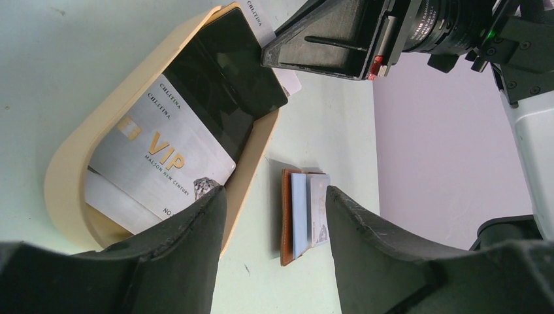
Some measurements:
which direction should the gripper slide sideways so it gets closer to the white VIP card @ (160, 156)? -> left
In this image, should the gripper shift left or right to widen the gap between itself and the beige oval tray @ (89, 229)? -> right
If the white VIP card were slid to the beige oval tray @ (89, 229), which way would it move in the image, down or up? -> down
